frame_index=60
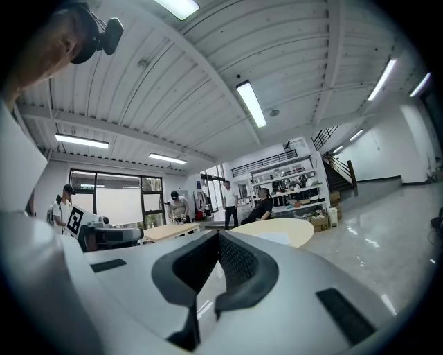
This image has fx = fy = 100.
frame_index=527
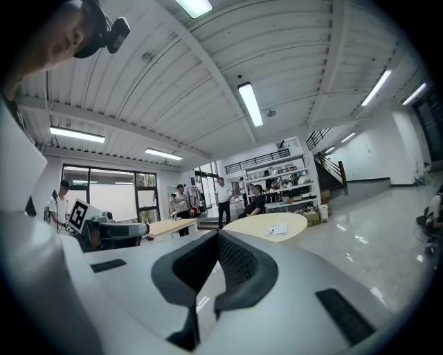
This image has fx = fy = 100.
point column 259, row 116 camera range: 5.9 feet.
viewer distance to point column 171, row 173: 15.6 feet.
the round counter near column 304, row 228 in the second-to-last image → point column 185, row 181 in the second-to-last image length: 16.9 feet.
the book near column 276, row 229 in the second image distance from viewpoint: 2.8 feet.
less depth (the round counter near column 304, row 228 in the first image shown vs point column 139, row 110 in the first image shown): The round counter near column 304, row 228 in the first image shown.
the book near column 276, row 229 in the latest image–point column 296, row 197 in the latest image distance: 7.1 feet.
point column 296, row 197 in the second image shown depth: 7.9 feet.
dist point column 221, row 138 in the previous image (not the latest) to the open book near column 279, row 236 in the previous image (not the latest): 9.1 feet.
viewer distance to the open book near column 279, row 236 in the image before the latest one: 2.6 feet.
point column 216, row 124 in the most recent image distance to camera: 7.8 feet.
